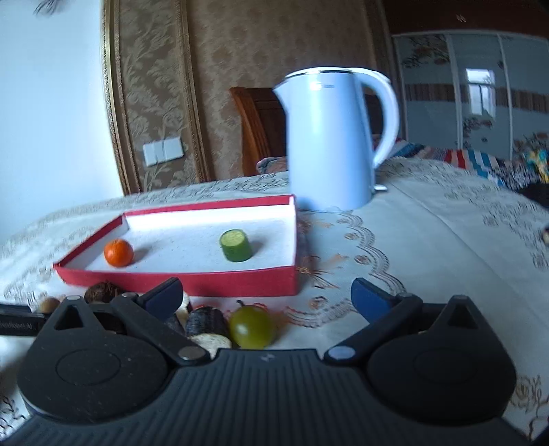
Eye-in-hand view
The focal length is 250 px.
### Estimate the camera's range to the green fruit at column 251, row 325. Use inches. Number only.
6.5

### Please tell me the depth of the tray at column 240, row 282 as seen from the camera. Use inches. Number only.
8.8

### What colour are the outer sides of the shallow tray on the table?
The outer sides of the tray are red.

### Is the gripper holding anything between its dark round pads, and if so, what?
Nothing is held between the pads

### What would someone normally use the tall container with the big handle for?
Boiling or pouring water

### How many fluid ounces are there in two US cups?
16 fluid ounces

